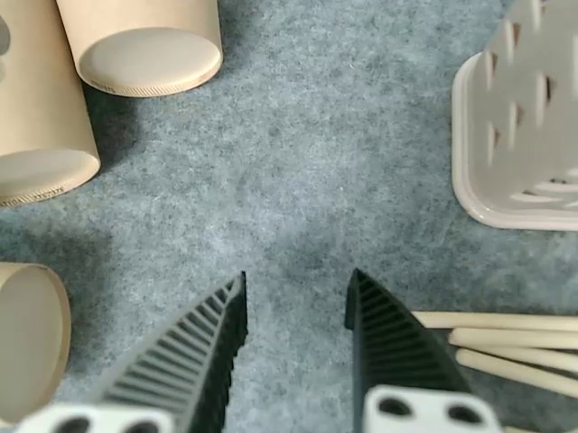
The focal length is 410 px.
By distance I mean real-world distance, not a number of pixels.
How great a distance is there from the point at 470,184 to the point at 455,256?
0.091 ft

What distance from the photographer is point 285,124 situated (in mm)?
165

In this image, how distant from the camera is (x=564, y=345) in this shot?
0.439 ft

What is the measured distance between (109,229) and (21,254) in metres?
0.040

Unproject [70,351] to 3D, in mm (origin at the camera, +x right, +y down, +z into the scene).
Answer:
(-83, 55, 164)

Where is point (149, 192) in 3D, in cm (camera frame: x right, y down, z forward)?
(-5.2, -0.8, 16.4)

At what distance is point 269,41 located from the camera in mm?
165

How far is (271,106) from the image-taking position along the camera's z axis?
6.38 inches

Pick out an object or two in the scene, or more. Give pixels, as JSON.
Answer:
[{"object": "basket", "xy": [507, 134]}]

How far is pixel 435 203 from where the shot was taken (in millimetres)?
157

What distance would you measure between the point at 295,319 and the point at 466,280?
0.066 metres

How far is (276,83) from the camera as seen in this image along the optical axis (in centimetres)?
16.3

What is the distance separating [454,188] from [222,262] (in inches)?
3.69

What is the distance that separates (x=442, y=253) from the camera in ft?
0.511

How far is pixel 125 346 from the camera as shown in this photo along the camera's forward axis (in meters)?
0.163
